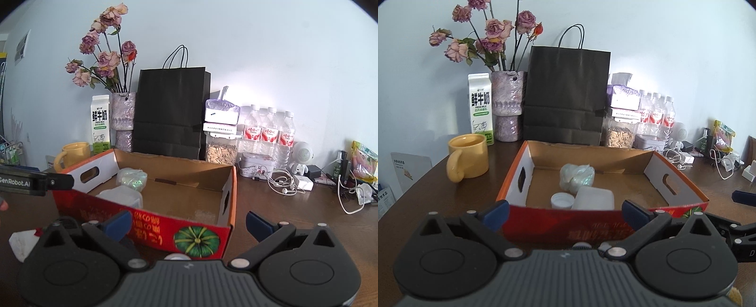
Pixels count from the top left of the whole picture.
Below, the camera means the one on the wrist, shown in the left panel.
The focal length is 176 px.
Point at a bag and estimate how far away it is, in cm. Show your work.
Pixel: (132, 178)
Opposite edges: (117, 173), (146, 182)
Apparent size = sqrt((146 - 117)^2 + (182 - 173)^2) = 30 px
True size ≈ 6.4 cm
Depth = focal length * true size / apparent size = 176 * 6.4 / 30 = 37.5 cm
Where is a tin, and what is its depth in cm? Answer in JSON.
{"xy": [257, 165], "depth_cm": 51.4}
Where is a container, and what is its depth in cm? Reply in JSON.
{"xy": [123, 195], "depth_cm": 30.0}
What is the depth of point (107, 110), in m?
0.591
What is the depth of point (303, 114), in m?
0.533
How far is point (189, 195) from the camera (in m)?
0.400
